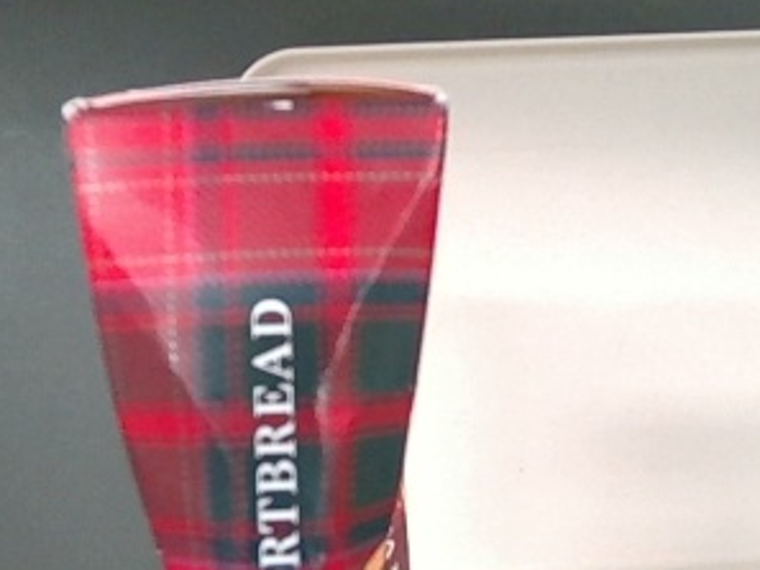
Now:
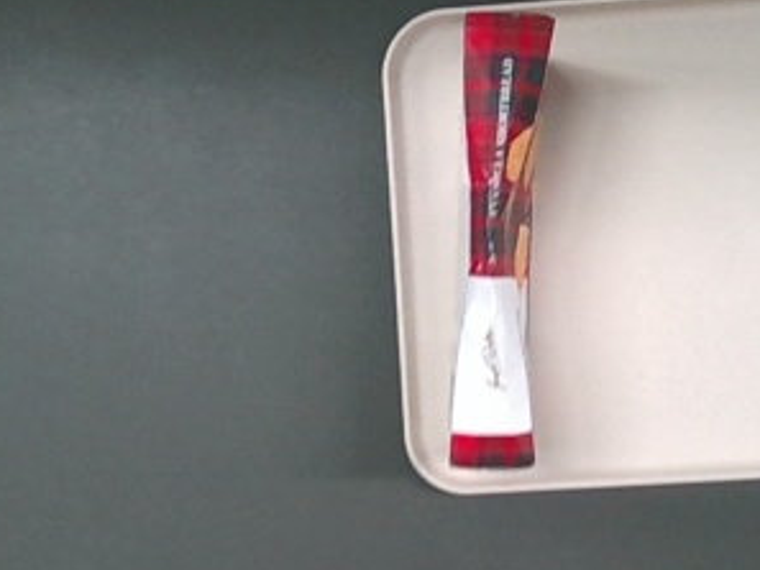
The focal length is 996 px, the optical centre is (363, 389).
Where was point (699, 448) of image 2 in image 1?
[584, 550]
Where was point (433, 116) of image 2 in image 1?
hidden
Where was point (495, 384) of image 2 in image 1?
hidden
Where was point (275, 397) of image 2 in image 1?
[102, 492]
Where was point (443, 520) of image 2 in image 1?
out of view
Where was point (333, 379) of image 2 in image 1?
hidden
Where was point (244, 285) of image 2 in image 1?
[64, 362]
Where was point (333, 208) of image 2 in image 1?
hidden
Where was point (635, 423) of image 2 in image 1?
[514, 522]
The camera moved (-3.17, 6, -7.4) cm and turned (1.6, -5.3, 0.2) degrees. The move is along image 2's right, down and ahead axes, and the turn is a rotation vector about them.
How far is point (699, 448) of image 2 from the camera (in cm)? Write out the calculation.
Same point in image 1: (584, 550)
Lens distortion: small
Without the rotation = (584, 550) rotated by (-1.6, 5.3, -0.2) degrees = (685, 582)
Shift in y = 582 − 448 = 134 px
Pixels from centre = 582 − 389 = 193 px
Depth = (focal length × move down − pixels from centre × move ahead) / shift = (996 × 6 − 193 × (-7.4)) / 134 = (5976 − (-1428.2)) / 134 = 7404.2 / 134 = 55.3 cm
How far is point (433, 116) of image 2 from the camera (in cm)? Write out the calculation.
Same point in image 1: hidden, so can't triangulate
Estimated depth ≈ 54.6 cm
